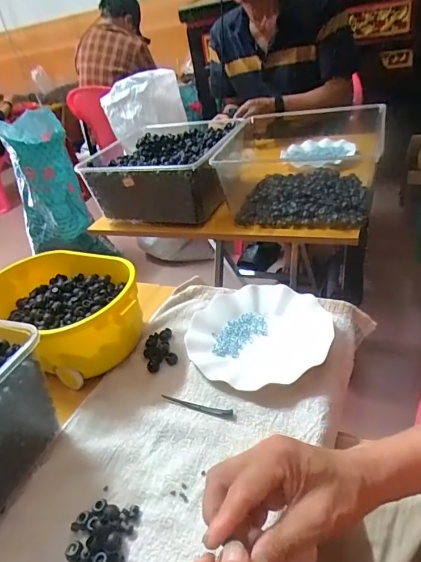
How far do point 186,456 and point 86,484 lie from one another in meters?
0.10

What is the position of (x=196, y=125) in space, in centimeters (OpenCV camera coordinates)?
(-3.6, -38.3, 101.5)

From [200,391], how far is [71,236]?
1289mm

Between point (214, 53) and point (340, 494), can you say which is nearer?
point (340, 494)

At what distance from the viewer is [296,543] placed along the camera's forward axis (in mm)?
280

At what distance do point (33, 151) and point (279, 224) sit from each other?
1.00 meters

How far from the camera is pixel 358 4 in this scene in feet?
4.53

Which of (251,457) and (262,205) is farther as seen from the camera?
(262,205)

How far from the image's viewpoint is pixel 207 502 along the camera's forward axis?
0.31 metres

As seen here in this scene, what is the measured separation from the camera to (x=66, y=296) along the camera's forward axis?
580 mm

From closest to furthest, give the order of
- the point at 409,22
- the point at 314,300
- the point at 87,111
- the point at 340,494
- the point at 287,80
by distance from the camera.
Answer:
1. the point at 340,494
2. the point at 314,300
3. the point at 287,80
4. the point at 409,22
5. the point at 87,111

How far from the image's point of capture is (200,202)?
0.84 m

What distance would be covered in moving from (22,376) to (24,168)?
1.23 metres

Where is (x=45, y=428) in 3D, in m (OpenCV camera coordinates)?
(-0.178, 0.160, 0.447)

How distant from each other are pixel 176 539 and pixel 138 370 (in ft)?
0.71

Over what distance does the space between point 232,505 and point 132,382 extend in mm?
259

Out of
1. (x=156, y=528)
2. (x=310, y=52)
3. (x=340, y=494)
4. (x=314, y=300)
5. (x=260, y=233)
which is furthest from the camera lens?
(x=310, y=52)

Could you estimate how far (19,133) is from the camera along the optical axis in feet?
5.34

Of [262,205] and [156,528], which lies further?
[262,205]

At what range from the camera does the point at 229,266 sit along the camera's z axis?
140.5 cm

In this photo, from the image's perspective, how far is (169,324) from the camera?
606 millimetres

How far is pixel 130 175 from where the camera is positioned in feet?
2.70

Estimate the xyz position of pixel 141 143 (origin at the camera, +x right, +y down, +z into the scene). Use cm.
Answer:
(-17.1, -34.0, 102.5)
